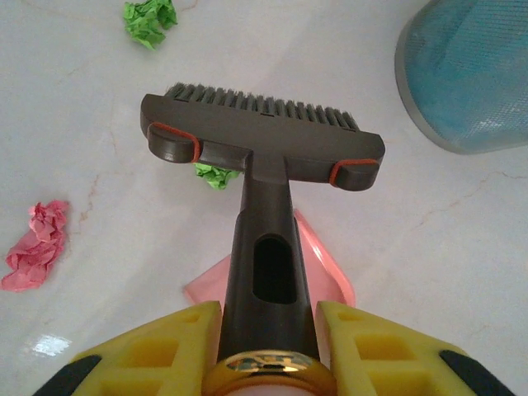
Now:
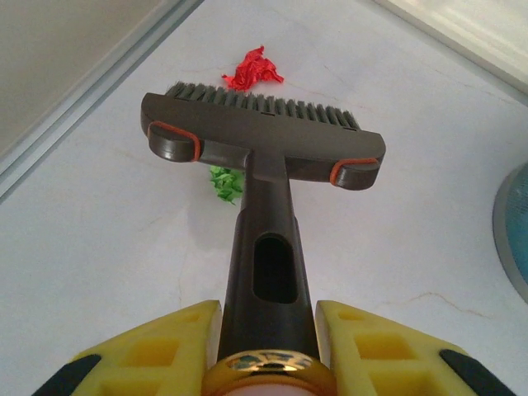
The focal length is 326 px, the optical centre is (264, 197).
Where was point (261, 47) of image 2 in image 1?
out of view
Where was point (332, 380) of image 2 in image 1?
on the gripper
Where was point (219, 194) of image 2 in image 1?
[137, 35]
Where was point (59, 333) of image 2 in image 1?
out of view
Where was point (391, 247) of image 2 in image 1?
[309, 88]
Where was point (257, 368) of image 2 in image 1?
moved
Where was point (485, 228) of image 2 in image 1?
[389, 69]
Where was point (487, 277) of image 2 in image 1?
[389, 110]
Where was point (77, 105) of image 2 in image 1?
out of view
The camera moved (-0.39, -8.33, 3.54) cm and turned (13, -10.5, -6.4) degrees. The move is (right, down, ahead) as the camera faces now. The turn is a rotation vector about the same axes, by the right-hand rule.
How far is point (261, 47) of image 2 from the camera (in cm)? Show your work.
Match in image 1: out of view, so can't triangulate
Depth ~ 38.6 cm
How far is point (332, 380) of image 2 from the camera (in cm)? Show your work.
Match in image 1: it moves with the camera, so can't triangulate
Depth ~ 6.4 cm
